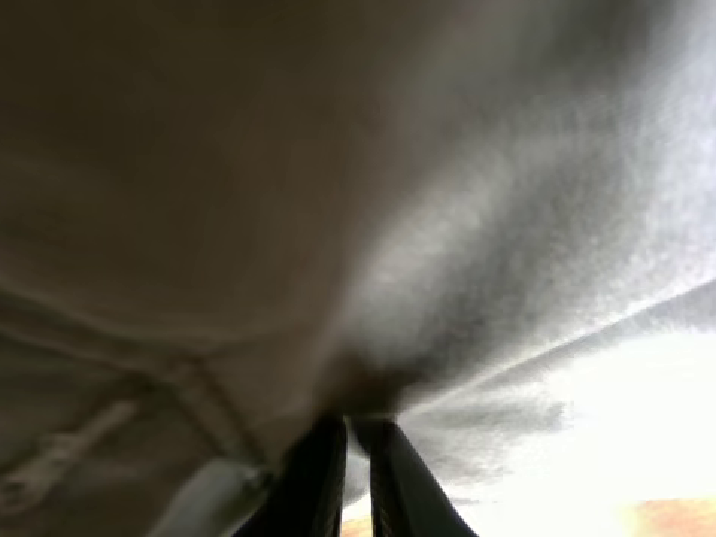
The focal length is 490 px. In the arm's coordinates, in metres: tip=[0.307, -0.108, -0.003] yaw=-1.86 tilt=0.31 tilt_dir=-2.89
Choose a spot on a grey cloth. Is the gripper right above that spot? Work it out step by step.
Grey cloth: at (457, 215)
Where the gripper would land: (350, 403)
Error right in the picture ~ 0.017 m
Error up in the picture ~ 0.044 m
Picture right, in the arm's axes = (cos(yaw), sin(yaw)) = (cos(-1.86), sin(-1.86)) = (-0.285, -0.958)
Picture up, in the arm's axes = (-sin(yaw), cos(yaw)) = (0.958, -0.285)
Move = error right * picture right + error up * picture up = 0.017 * (-0.285, -0.958) + 0.044 * (0.958, -0.285) = (0.037, -0.029) m
Goal = tip + move = (0.307, -0.108) + (0.037, -0.029) = (0.344, -0.137) m
Length of the move = sqrt(0.037**2 + (-0.029)**2) = 0.047 m
Lined up (within 0.02 m)? 0.047 >= 0.02, so no
